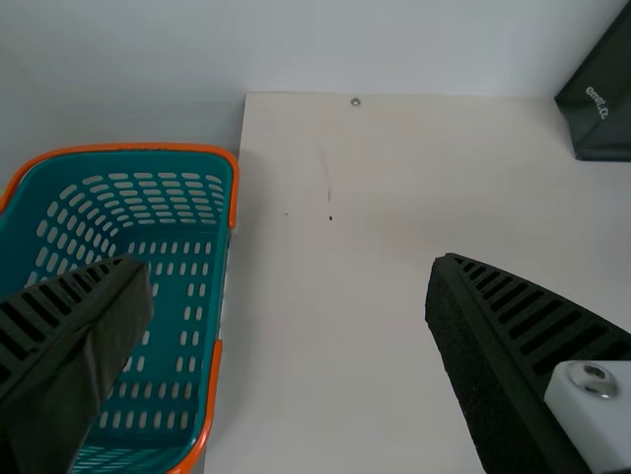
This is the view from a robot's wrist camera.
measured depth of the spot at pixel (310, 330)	43.6 cm
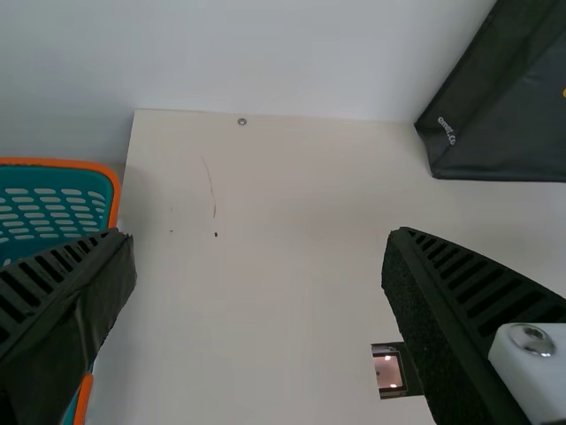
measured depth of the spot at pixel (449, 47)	51.1 cm
